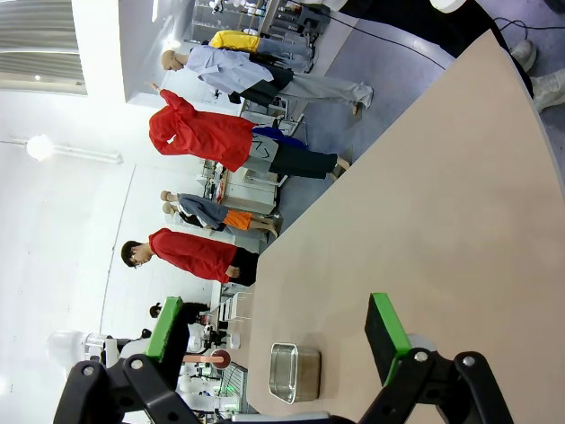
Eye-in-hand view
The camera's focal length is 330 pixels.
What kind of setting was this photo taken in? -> It is a large indoor room with white walls, with mannequins and equipment in the background.
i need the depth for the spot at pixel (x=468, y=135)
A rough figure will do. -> Approx. 0.3 meters.
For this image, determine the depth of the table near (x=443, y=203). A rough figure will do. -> Approx. 0.4 meters.
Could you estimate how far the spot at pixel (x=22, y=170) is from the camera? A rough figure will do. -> Approx. 4.3 meters.
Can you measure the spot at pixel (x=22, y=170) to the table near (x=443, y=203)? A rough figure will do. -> Approx. 6.1 meters.
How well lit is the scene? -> The scene is brightly lit, with a glowing light visible on the left side.
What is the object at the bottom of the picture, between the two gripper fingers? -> A rectangular metal container
